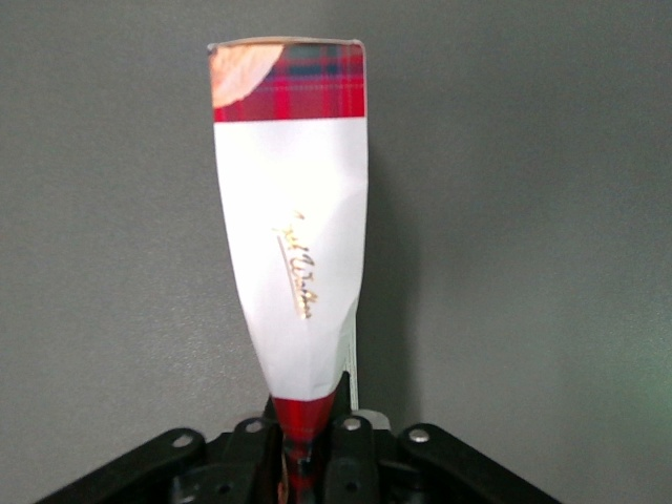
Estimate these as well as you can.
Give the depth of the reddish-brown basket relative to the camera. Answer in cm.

not in the image

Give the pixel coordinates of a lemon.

not visible

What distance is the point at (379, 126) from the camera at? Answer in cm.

19.6 centimeters

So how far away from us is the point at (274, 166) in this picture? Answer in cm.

10.2 centimeters

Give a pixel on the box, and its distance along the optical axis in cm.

(294, 231), 10.5 centimeters

